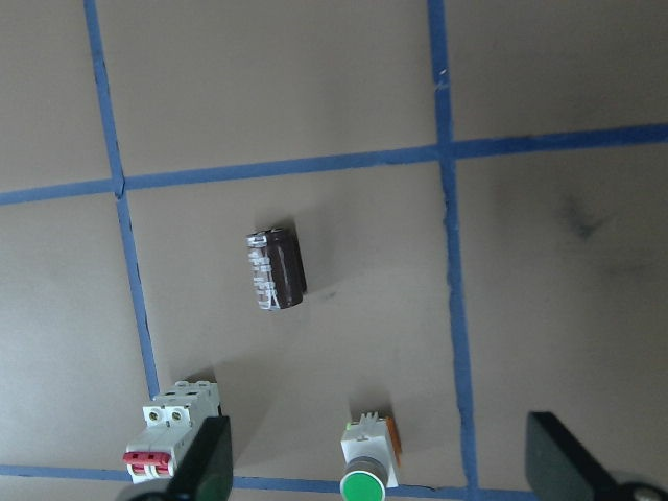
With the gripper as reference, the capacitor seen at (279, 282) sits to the left.
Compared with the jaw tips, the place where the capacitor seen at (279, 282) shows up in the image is higher.
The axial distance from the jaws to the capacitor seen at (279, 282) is 14.6 cm.
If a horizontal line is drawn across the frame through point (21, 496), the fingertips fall above it.
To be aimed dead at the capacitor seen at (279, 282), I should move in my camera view up.
